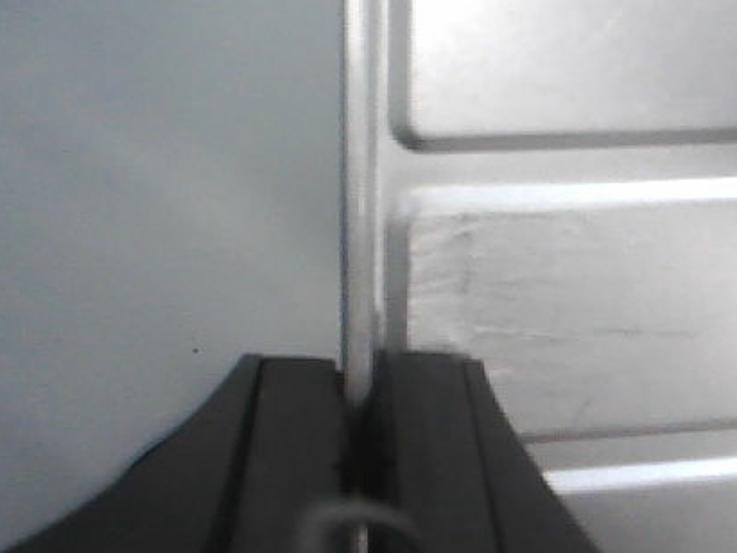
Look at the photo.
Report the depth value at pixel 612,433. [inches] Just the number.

5.3

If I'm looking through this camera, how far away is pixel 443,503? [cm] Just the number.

8.1

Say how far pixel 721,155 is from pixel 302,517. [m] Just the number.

0.078

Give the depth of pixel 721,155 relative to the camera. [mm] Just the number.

122

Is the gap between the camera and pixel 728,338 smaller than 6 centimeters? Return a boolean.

false

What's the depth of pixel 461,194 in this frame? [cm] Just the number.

11.6

